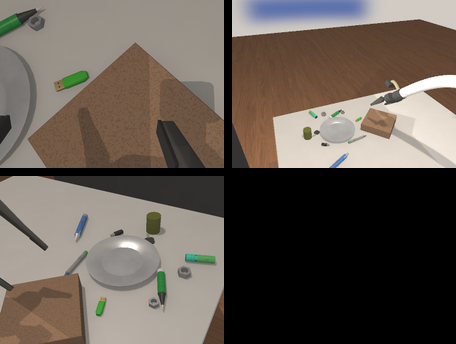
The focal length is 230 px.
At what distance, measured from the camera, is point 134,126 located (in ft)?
0.68

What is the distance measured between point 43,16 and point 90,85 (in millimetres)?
160

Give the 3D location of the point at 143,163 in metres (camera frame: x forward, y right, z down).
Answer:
(0.197, 0.028, 0.069)

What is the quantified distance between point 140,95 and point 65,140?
0.08m

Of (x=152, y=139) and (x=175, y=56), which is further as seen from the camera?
(x=175, y=56)

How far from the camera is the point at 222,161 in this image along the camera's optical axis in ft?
0.61

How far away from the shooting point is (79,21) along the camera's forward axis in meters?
0.31

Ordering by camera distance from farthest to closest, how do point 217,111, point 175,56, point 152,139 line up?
point 175,56 > point 217,111 > point 152,139

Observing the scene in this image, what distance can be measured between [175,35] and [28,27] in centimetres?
20.6

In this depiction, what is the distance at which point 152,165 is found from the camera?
0.639 ft

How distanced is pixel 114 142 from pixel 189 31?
0.16 metres

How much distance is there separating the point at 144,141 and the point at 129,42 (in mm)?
134

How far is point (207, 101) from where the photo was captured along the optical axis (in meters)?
0.24

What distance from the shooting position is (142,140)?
0.20m

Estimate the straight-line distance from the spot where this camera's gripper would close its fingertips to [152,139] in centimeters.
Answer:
10.2

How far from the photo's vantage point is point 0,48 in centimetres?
30.6

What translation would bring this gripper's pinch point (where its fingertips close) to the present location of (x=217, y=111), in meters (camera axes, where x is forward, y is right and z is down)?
(0.122, 0.126, 0.009)

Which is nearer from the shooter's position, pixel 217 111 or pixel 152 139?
pixel 152 139

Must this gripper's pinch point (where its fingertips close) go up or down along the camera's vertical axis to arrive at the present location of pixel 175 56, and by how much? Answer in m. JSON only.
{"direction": "up", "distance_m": 0.054}

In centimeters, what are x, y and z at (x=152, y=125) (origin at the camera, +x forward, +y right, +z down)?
(20.6, 3.7, 3.7)

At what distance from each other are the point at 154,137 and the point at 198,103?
0.164 ft

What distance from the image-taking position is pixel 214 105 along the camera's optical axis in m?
0.24

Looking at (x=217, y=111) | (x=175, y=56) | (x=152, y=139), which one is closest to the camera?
(x=152, y=139)

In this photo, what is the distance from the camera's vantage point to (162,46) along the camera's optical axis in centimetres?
27.6

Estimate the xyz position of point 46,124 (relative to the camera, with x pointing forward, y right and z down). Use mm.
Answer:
(226, -66, 41)
